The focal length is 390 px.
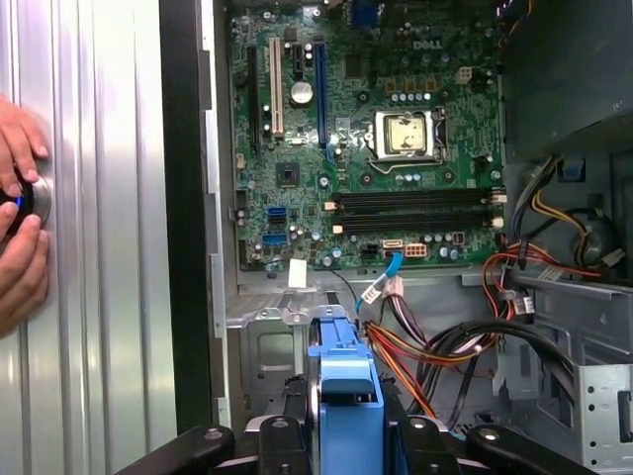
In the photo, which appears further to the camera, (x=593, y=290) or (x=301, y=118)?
(x=301, y=118)

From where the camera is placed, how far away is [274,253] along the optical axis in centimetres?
35.4

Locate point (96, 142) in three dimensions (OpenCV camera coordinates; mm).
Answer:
(-212, -97, 374)

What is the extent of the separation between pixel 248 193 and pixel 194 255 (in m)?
0.161

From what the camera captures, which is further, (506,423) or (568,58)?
(506,423)

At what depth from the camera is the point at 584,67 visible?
0.255 metres

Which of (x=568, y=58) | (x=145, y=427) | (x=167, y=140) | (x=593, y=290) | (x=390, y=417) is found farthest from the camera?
(x=145, y=427)

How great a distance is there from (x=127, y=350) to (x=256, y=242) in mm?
166

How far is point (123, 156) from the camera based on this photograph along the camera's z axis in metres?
0.374

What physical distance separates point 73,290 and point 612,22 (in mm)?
468

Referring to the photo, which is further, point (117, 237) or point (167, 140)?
point (117, 237)

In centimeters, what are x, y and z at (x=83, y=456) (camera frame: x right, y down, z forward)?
(-22.4, 20.6, 37.2)

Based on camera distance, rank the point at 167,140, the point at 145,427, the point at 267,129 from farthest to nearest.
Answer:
the point at 145,427
the point at 267,129
the point at 167,140

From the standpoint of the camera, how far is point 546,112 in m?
0.299

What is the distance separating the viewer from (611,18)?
9.09 inches

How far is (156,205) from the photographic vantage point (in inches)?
14.73

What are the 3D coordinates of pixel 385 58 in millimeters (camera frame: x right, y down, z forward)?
(63, -167, 354)

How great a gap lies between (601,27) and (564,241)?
0.623ft

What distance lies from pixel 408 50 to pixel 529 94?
4.37 inches

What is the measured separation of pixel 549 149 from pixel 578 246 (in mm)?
85

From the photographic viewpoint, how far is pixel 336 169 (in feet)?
1.163

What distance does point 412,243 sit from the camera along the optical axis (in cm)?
34.9

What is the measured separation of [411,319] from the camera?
0.327 meters
